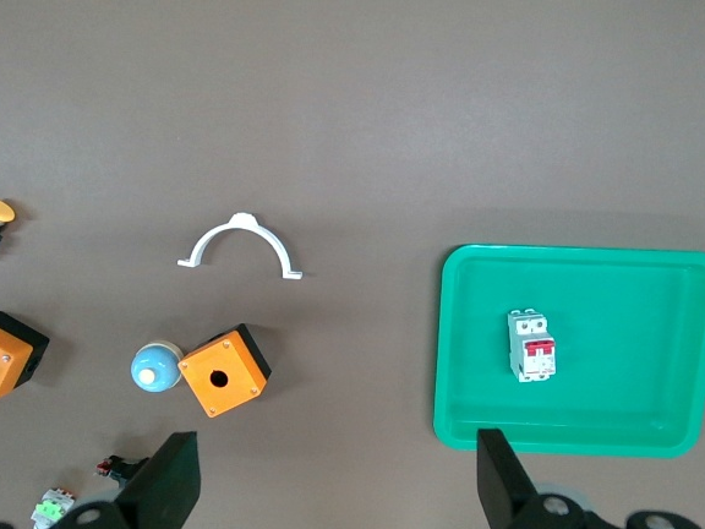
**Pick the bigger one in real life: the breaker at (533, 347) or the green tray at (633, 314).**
the green tray

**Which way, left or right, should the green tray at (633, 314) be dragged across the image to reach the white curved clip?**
left

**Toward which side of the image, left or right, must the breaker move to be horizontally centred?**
left

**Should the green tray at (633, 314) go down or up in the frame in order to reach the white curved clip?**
up

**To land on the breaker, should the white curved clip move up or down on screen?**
down

